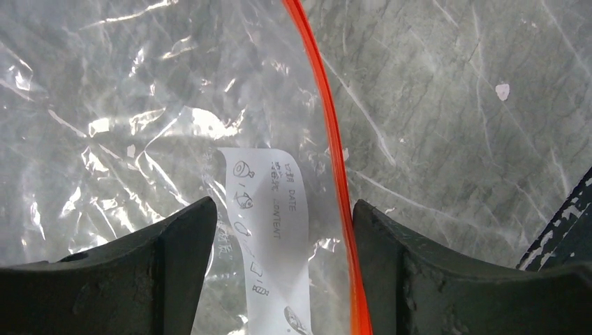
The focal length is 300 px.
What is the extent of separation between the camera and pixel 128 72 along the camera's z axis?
0.650ft

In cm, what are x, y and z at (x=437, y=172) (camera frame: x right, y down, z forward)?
(9.1, 0.2, 19.2)

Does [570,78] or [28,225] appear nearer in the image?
[570,78]

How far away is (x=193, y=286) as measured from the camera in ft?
0.395

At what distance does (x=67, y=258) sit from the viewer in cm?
8.4

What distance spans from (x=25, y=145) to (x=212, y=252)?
0.149m

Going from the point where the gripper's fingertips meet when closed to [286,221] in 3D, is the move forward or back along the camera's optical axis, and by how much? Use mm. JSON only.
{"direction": "forward", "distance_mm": 50}

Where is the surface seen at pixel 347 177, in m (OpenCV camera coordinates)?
(0.034, 0.005, 0.195)

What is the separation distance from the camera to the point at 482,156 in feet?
0.624

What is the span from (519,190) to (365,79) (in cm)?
12.1

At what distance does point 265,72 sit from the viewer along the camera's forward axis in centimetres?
19.4

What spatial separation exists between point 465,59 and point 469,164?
0.066 m

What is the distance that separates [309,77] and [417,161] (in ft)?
0.287

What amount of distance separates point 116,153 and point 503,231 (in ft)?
0.854

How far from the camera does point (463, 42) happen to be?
0.611 feet

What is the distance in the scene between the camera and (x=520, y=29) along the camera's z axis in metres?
0.184

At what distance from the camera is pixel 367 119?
192 mm

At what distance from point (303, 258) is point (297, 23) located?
0.501 feet

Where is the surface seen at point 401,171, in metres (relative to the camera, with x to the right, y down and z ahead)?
(0.069, 0.001, 0.193)

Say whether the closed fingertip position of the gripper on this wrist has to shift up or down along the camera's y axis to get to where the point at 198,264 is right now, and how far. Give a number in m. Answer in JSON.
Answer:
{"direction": "down", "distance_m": 0.023}

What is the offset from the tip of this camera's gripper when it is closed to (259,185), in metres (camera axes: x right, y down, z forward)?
(-0.017, -0.007, 0.049)

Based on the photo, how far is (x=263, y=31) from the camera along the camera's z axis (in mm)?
192

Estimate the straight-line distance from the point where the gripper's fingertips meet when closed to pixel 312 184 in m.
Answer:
0.051
